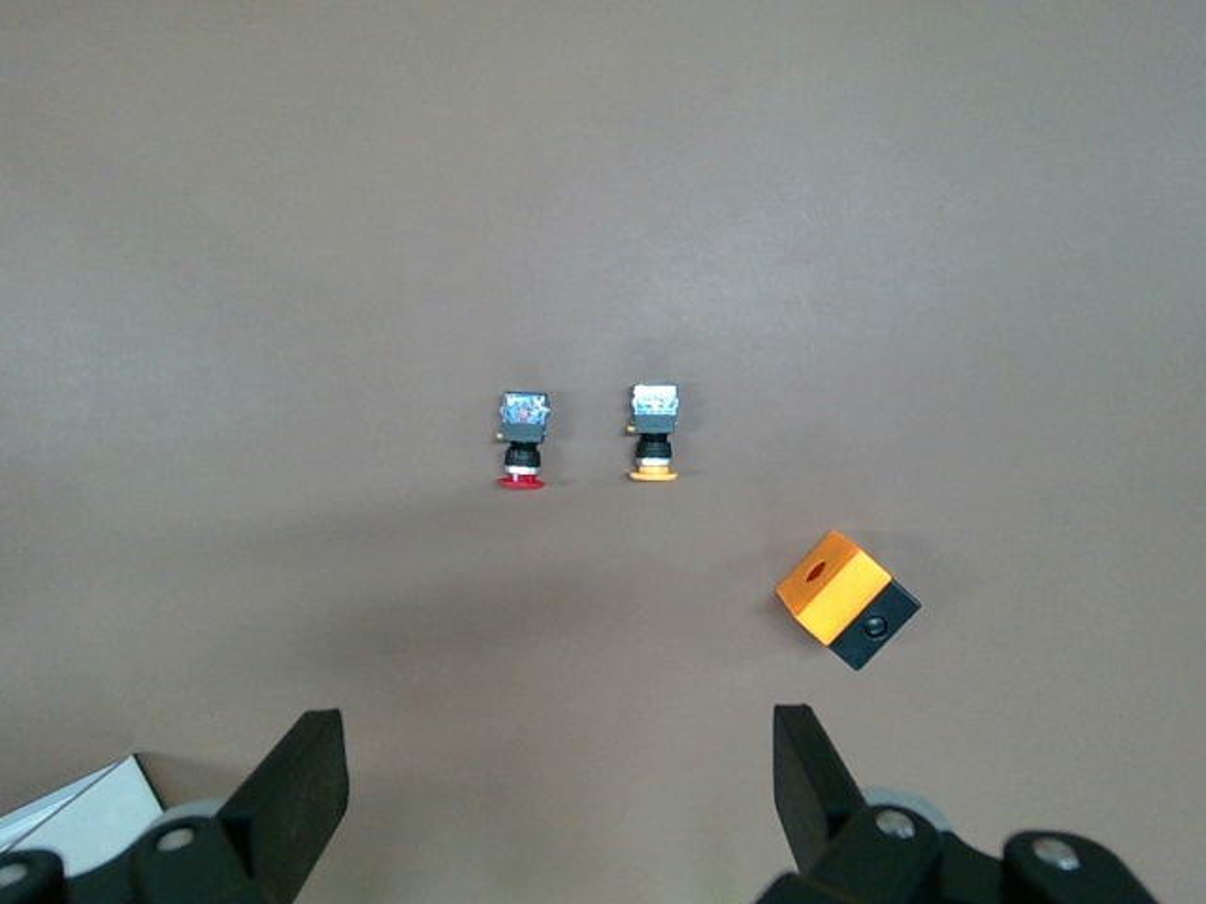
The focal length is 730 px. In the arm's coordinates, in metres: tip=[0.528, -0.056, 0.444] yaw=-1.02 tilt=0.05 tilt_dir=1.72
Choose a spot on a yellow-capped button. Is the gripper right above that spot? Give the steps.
Yellow-capped button: pixel (654, 439)
Going straight down, the gripper lands at: (613, 474)
Error right in the image ≈ 0.034 m
Error up in the image ≈ 0.029 m
Image right, in the arm's axes = (cos(yaw), sin(yaw)) = (cos(-1.02), sin(-1.02)) = (0.523, -0.852)
Image up, in the arm's axes = (-sin(yaw), cos(yaw)) = (0.852, 0.523)
Move = error right * image right + error up * image up = 0.034 * (0.523, -0.852) + 0.029 * (0.852, 0.523) = (0.042, -0.014) m
Target = tip + move = (0.528, -0.056) + (0.042, -0.014) = (0.570, -0.070) m
Distance to move = sqrt(0.042^2 + (-0.014)^2) = 0.044 m
Lined up (within 0.02 m)? 0.044 >= 0.02, so no
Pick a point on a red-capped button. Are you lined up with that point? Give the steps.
Red-capped button: pixel (522, 443)
Going straight down, the gripper lands at: (613, 474)
Error right in the image ≈ -0.072 m
Error up in the image ≈ 0.029 m
Image right, in the arm's axes = (cos(yaw), sin(yaw)) = (cos(-1.02), sin(-1.02)) = (0.523, -0.852)
Image up, in the arm's axes = (-sin(yaw), cos(yaw)) = (0.852, 0.523)
Move = error right * image right + error up * image up = -0.072 * (0.523, -0.852) + 0.029 * (0.852, 0.523) = (-0.013, 0.077) m
Target = tip + move = (0.528, -0.056) + (-0.013, 0.077) = (0.515, 0.021) m
Distance to move = sqrt((-0.013)^2 + 0.077^2) = 0.078 m
Lined up (within 0.02 m)? 0.078 >= 0.02, so no
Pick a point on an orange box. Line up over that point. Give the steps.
Orange box: pixel (845, 599)
Going straight down, the gripper lands at: (613, 474)
Error right in the image ≈ 0.174 m
Error up in the image ≈ -0.087 m
Image right, in the arm's axes = (cos(yaw), sin(yaw)) = (cos(-1.02), sin(-1.02)) = (0.523, -0.852)
Image up, in the arm's axes = (-sin(yaw), cos(yaw)) = (0.852, 0.523)
Move = error right * image right + error up * image up = 0.174 * (0.523, -0.852) + (-0.087) * (0.852, 0.523) = (0.017, -0.194) m
Target = tip + move = (0.528, -0.056) + (0.017, -0.194) = (0.545, -0.250) m
Distance to move = sqrt(0.017^2 + (-0.194)^2) = 0.195 m
Lined up before the move (within 0.02 m)? 0.195 >= 0.02, so no
